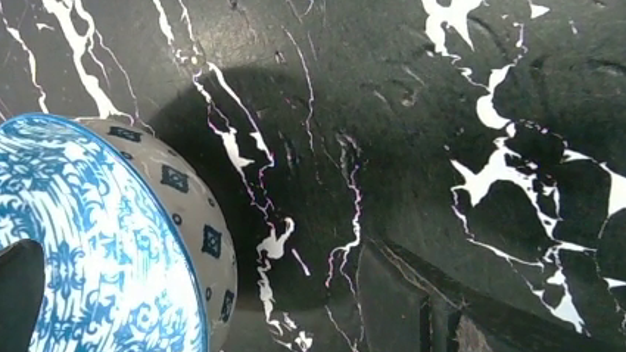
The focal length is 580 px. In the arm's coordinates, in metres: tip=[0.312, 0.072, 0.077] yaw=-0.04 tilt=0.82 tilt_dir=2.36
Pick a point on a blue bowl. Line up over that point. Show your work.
Blue bowl: pixel (121, 333)
Spot straight below the gripper: (321, 181)
Gap right in the picture ≈ -0.073 m
Gap up in the picture ≈ -0.078 m
Picture right, in the arm's axes = (cos(yaw), sin(yaw)) = (cos(-0.04), sin(-0.04)) = (0.999, -0.040)
Picture up, in the arm's axes = (-sin(yaw), cos(yaw)) = (0.040, 0.999)
Move = gap right · picture right + gap up · picture up = -0.073 · (0.999, -0.040) + (-0.078) · (0.040, 0.999) = (-0.076, -0.075) m
Target = tip + move = (0.312, 0.072) + (-0.076, -0.075) = (0.236, -0.003) m
Distance to move = √((-0.076)² + (-0.075)²) = 0.107 m
Lined up before moving (within 0.02 m)? 0.107 ≥ 0.02, so no
